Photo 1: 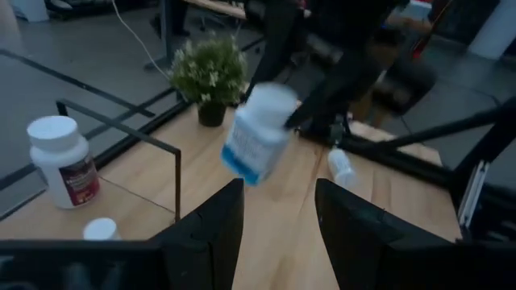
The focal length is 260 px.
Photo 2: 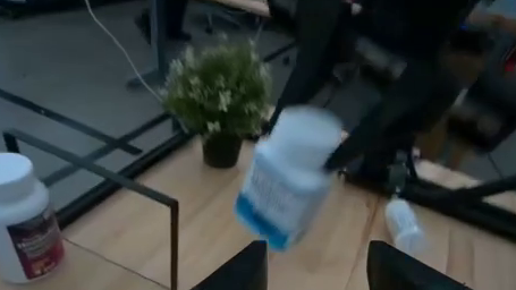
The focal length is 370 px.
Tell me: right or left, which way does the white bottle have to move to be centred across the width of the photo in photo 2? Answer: right
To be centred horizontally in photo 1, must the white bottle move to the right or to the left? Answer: right
